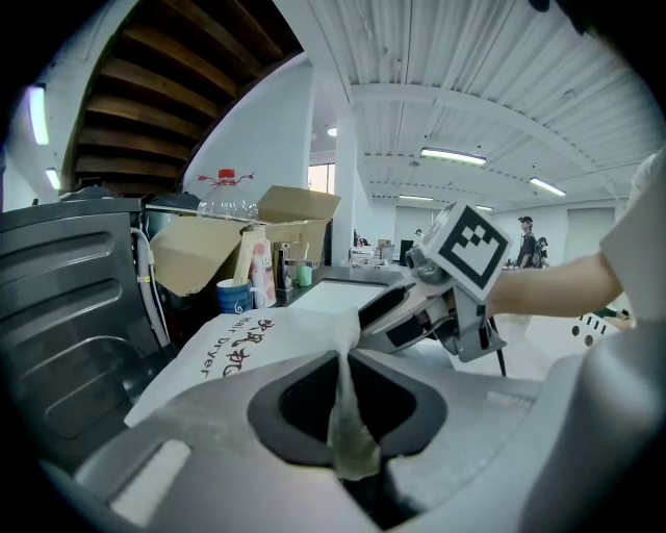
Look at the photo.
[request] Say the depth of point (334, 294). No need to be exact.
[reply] 57cm
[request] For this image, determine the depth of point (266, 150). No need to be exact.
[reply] 102cm
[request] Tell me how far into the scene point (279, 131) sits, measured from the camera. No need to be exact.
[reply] 96cm
